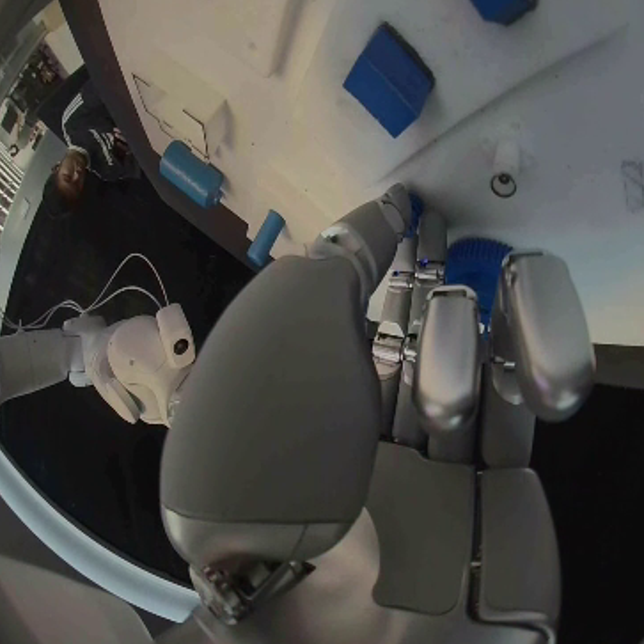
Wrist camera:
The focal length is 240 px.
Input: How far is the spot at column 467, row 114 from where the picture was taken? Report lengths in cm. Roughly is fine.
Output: 6 centimetres
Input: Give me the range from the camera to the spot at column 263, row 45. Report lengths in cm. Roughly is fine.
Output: 7 centimetres
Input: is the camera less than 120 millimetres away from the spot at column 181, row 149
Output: No
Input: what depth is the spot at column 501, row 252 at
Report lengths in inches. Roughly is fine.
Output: 4 inches
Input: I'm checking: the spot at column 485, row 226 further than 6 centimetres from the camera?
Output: Yes
